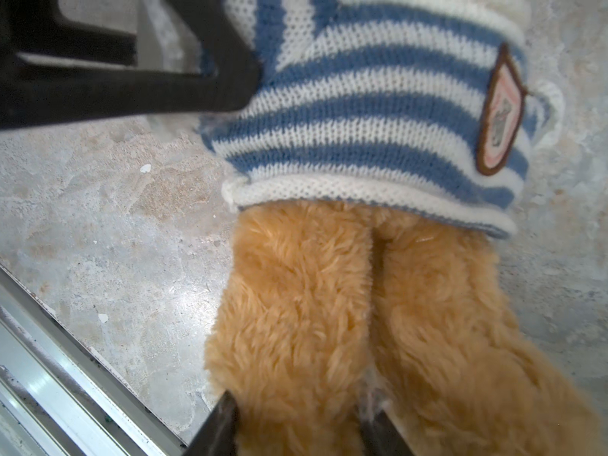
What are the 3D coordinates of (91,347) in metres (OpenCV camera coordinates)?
(-0.161, 0.085, 0.181)

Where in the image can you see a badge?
[501,111]

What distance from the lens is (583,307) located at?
159 mm

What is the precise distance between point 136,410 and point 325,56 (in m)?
0.231

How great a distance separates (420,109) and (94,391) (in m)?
0.257

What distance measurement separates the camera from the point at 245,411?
77 mm

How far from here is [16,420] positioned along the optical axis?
0.174 metres

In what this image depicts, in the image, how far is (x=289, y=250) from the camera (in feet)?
0.287

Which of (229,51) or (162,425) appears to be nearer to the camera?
(229,51)

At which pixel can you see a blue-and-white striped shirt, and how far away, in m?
(368, 119), 0.087 m

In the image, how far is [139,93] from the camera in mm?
72

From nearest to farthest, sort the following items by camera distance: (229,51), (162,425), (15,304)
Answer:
(229,51)
(162,425)
(15,304)

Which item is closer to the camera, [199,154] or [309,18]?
[309,18]

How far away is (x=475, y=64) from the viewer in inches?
3.74

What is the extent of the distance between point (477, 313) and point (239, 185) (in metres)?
0.102

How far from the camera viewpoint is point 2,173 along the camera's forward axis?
0.212m

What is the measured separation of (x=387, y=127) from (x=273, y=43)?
0.147 feet

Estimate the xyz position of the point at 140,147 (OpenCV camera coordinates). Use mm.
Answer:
(-131, -59, 203)

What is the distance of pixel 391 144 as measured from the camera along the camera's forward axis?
0.288 feet
